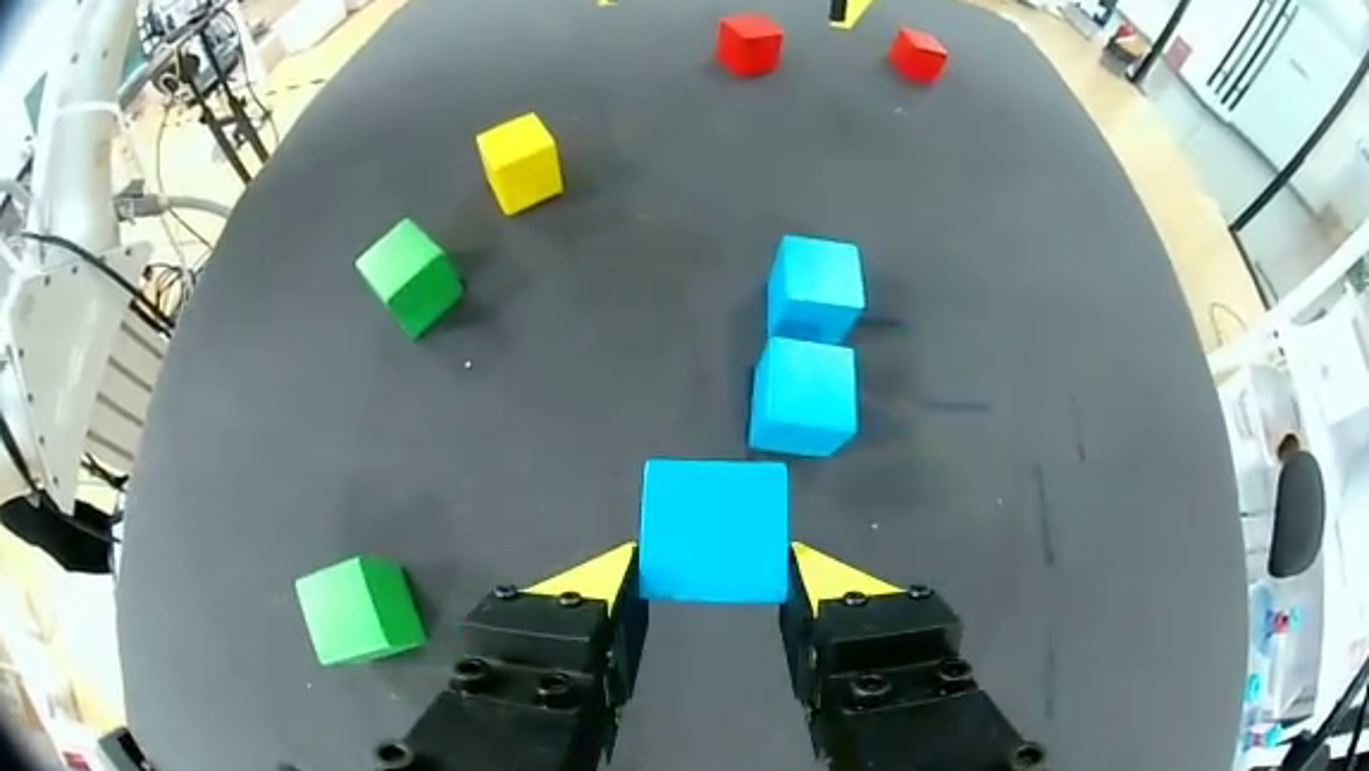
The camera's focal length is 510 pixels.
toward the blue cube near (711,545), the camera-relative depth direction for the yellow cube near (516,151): closer
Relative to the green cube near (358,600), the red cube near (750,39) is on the right in the image.
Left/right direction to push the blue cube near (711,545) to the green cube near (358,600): left.
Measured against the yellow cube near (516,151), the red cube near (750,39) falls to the right in the image.
